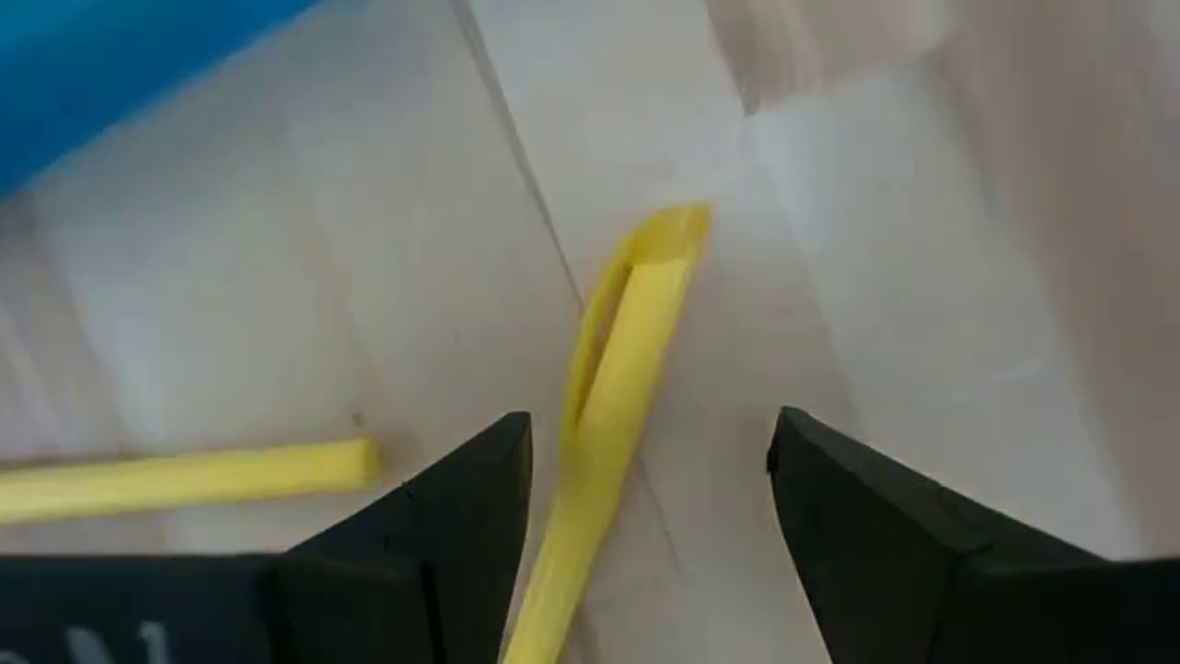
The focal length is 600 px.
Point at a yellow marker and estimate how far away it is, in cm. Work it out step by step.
Position in the image: (616, 366)
Edge pixels: (563, 421), (637, 445)
Size in the image = √((637 - 563)² + (445 - 421)²) = 78 px
True size ≈ 1.4 cm
Depth = focal length · true size / size in the image = 600 · 1.4 / 78 = 10.8 cm
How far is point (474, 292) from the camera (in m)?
0.12
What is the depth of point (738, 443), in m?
0.12
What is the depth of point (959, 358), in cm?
11.4
